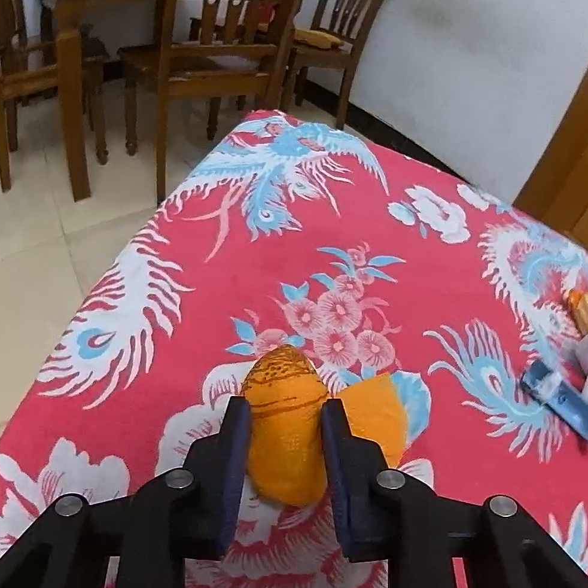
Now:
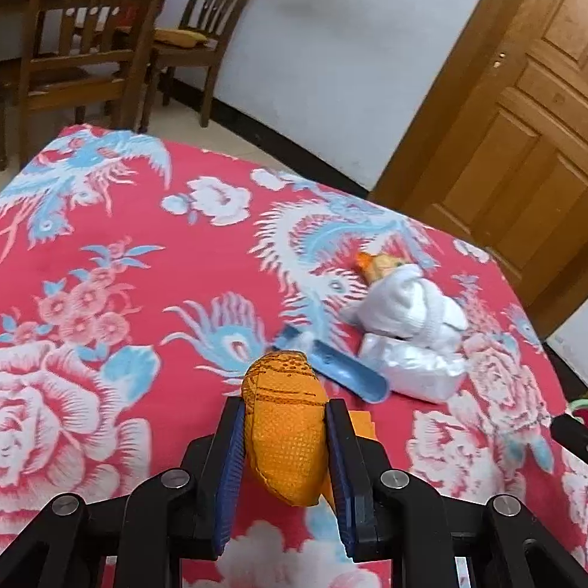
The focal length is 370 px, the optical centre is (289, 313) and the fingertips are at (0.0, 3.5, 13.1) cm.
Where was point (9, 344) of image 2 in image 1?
[250, 357]
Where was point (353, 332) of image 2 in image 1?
[573, 372]
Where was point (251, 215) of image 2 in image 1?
[472, 235]
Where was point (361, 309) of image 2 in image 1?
[583, 348]
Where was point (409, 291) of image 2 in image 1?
out of view
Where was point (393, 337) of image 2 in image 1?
out of view
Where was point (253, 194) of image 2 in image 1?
[466, 212]
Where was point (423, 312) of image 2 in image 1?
out of view
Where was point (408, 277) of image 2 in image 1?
out of view
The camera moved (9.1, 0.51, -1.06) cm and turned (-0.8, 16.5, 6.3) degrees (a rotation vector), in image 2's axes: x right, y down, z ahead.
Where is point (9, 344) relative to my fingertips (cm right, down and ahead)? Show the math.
Match in image 1: (250, 357)
Lens distortion: too large to triangulate
Estimated depth ≈ 15.7 cm
Right of the camera ≈ -15.0 cm
Down from the camera ≈ 1.7 cm
Offset = (right, down, depth) − fingertips = (-15.0, 1.7, 15.7) − (0.0, 3.5, 13.1) = (-15.0, -1.8, 2.6) cm
Is that point where the fingertips would close? no
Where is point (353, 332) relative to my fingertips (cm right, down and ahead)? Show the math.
Match in image 1: (573, 372)
Lens distortion: too large to triangulate
Estimated depth ≈ 26.1 cm
Right of the camera = (x − centre x) × depth ÷ focal length = (353 − 289) × 26.1 ÷ 370 = 4.5 cm
Down from the camera = (y − centre y) × depth ÷ focal length = (332 − 313) × 26.1 ÷ 370 = 1.3 cm
Offset = (right, down, depth) − fingertips = (4.5, 1.3, 26.1) − (0.0, 3.5, 13.1) = (4.5, -2.2, 13.0) cm
Is that point where the fingertips would close? no
